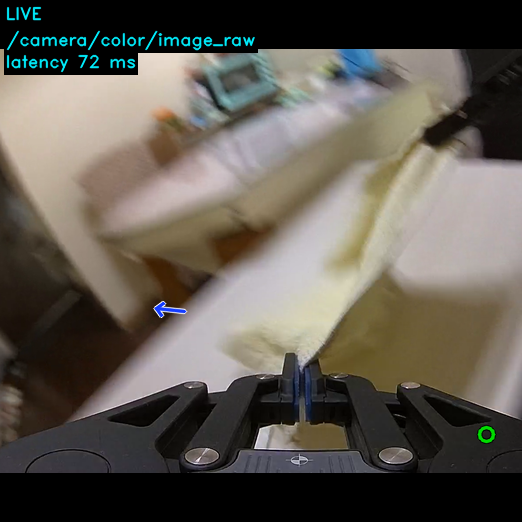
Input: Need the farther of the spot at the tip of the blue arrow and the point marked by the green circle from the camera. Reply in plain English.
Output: It would be the spot at the tip of the blue arrow.
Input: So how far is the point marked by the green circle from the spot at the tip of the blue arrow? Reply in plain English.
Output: Around 79.8 inches, point to point.
